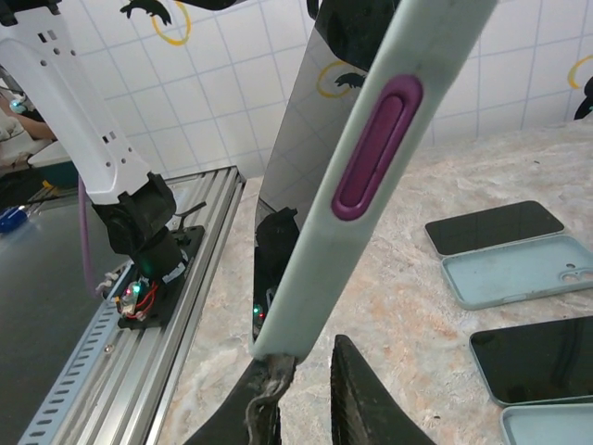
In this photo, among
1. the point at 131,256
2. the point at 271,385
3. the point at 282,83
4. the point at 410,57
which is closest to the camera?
the point at 410,57

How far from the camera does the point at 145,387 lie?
1.259 ft

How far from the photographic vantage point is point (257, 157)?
2.507ft

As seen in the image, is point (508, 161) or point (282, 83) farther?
point (282, 83)

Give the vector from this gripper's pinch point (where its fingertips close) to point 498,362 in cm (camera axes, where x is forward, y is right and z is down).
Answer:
(21.6, 16.9, 8.6)

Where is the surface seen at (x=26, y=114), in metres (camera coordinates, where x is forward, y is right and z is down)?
(0.370, -0.282, -0.112)

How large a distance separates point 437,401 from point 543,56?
2.065 ft

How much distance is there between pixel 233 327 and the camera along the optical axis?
0.42 metres

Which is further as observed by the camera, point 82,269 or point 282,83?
point 282,83

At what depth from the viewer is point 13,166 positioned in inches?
42.67

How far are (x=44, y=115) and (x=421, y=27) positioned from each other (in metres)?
0.43

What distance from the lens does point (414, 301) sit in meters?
0.39

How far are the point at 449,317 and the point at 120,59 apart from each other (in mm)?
685

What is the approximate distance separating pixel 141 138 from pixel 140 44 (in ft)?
0.60

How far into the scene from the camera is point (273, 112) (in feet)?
2.32

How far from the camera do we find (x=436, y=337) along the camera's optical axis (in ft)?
1.15

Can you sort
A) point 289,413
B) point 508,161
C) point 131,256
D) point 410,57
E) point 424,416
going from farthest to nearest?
point 508,161
point 131,256
point 289,413
point 424,416
point 410,57

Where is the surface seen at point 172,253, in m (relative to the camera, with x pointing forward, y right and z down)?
(0.500, -0.175, 0.042)

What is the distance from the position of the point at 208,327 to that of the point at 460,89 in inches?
23.51

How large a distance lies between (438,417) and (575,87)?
0.67 meters

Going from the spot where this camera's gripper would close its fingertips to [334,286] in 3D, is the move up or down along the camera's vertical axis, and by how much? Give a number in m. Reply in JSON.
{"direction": "up", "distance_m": 0.023}

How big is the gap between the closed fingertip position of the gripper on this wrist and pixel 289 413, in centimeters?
26.8

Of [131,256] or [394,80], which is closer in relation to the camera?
[394,80]

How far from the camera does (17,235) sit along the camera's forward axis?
765 mm

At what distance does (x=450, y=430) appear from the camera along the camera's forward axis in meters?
0.28

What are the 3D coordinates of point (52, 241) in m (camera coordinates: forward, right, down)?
(0.704, -0.485, 0.036)

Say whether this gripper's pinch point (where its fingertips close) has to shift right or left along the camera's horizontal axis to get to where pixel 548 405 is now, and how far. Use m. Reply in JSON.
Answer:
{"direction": "right", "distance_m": 0.188}
